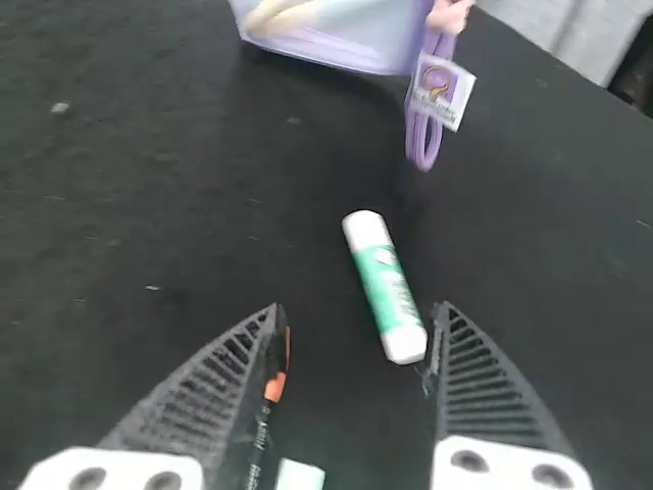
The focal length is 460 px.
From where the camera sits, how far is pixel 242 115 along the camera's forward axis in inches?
11.73

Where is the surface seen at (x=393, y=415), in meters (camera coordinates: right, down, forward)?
(0.036, 0.086, 0.230)

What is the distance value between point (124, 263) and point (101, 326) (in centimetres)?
3.3

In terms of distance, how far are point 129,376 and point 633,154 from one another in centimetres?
36.2

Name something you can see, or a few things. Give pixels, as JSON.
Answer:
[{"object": "glue stick", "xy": [386, 285]}]

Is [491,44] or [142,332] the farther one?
[491,44]

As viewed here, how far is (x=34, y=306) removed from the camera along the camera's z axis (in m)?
0.222

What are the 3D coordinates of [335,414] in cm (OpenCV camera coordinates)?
(0.7, 8.3, 22.4)

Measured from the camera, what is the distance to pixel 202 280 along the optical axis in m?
0.243

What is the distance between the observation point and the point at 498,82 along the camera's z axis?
1.146 ft

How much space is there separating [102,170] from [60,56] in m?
0.094

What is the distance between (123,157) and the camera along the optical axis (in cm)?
26.9

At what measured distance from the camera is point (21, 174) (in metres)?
0.254

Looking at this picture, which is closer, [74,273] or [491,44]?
[74,273]

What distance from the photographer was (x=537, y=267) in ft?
0.914

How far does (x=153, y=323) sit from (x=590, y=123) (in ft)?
1.090

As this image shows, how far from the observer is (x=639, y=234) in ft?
0.999
